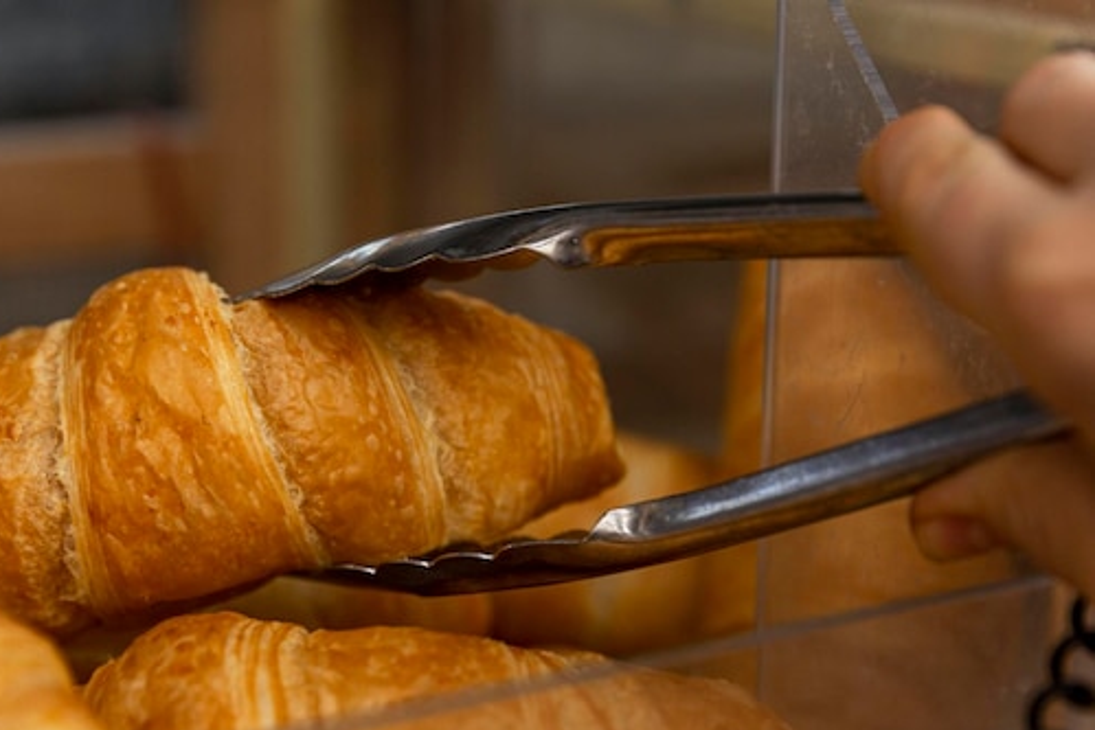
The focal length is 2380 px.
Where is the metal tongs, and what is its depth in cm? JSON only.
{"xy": [714, 503], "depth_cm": 35.9}
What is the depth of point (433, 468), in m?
0.394
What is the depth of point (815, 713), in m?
0.354
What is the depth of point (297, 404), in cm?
38.4
